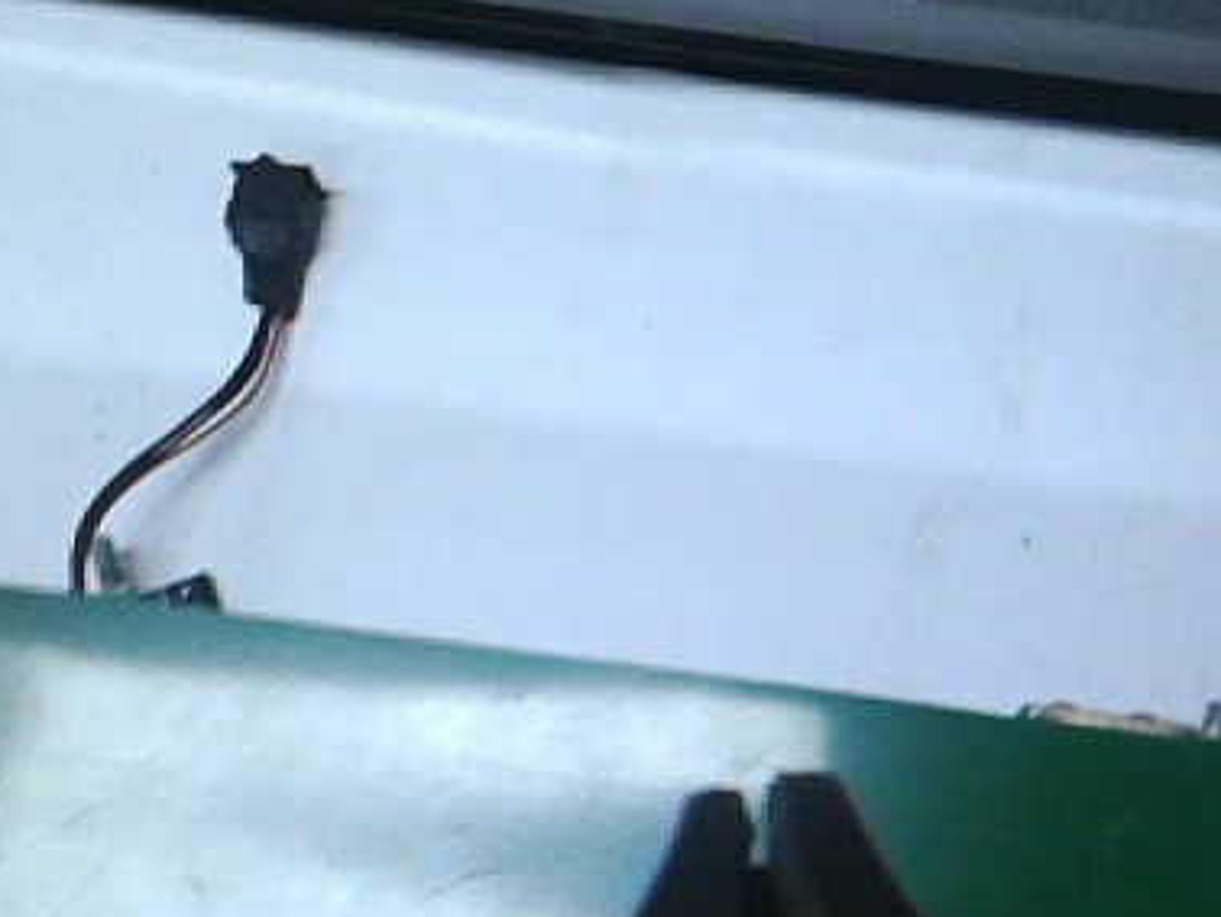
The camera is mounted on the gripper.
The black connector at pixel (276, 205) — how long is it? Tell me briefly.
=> It's 1.4 inches long.
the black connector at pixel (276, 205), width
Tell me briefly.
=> The black connector at pixel (276, 205): about 0.9 inches.
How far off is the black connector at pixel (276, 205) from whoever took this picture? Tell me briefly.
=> Depth: 15.7 inches.
